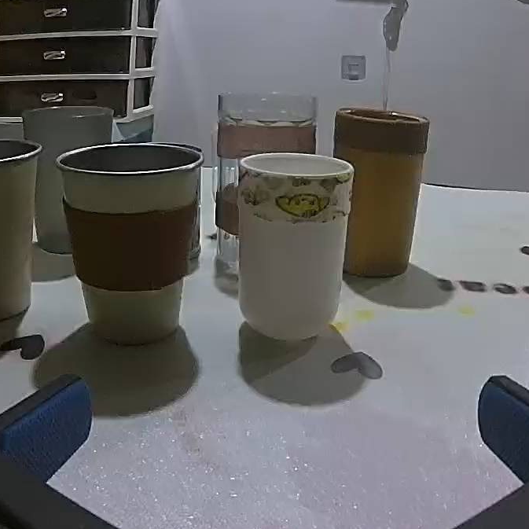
> width of the white cup near (292, 196) more than 14 centimeters?
no
> Which way should someone move the grey cup near (60, 129) so it appears centred left-to-right in the photo, with the camera unchanged?
right
> For a robot that picked up the grey cup near (60, 129), which way would it carry it to reach the tan tall cup near (384, 143), left or right in the frame?
right
> Which side is the grey cup near (60, 129) on compared to the white cup near (292, 196) in the image, right or left?
left
